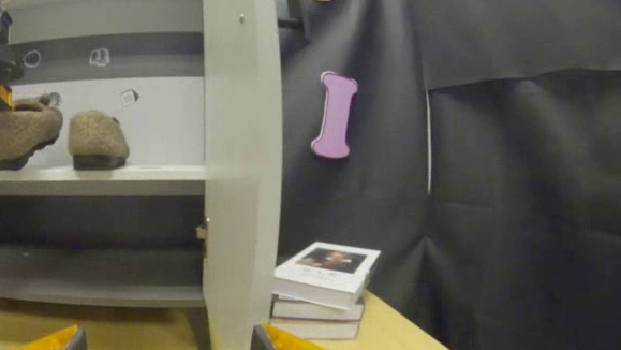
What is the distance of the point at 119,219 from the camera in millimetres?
617

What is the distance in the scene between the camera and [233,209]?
28.2 cm

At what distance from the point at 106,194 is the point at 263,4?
1.904 feet

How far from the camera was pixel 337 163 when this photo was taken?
1.062m

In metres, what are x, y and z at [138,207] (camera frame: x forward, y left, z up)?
(0.629, 0.345, -0.075)

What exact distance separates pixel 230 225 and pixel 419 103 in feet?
3.323

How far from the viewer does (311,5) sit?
3.303 ft

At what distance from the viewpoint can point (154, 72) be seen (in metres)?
0.644

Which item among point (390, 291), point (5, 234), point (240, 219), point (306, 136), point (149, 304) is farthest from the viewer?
point (390, 291)

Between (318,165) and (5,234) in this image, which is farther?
(318,165)

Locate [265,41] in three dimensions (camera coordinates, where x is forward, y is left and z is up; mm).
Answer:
(212, 23, 99)

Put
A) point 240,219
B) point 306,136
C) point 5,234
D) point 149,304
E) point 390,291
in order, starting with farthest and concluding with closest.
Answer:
point 390,291
point 306,136
point 5,234
point 149,304
point 240,219

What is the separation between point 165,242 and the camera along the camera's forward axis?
637 mm

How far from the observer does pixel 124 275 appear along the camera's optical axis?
440 mm

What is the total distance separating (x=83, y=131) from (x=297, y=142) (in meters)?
0.703

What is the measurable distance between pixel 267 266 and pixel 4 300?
2.127 feet

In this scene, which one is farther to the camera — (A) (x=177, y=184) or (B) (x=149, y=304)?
(A) (x=177, y=184)

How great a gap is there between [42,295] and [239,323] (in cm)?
31.4

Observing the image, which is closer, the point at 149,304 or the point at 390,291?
the point at 149,304

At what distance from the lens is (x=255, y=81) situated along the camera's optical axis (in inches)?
8.64

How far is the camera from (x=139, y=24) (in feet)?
2.045

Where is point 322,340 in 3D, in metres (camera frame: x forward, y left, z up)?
(0.594, -0.050, -0.349)

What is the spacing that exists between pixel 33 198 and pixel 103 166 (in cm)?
35.1
